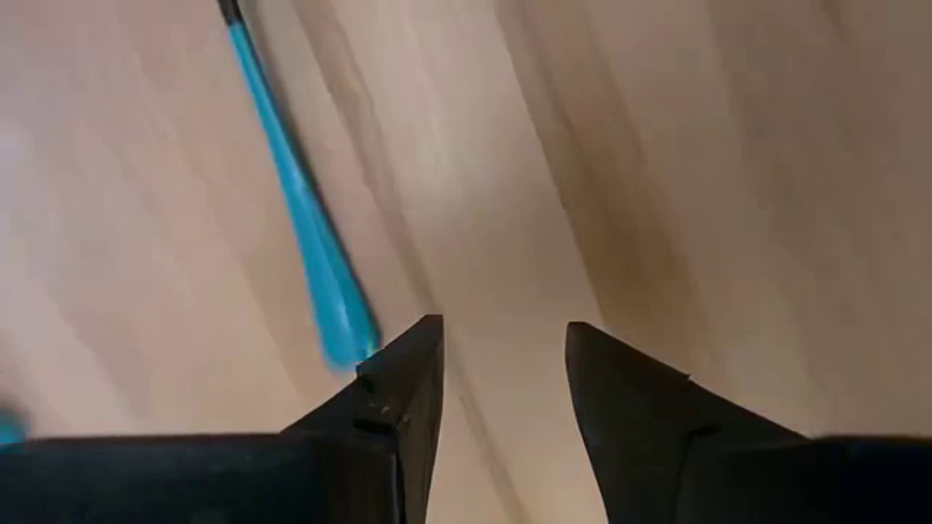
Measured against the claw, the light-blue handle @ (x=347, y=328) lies left.
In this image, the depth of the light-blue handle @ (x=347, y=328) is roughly 14 centimetres.
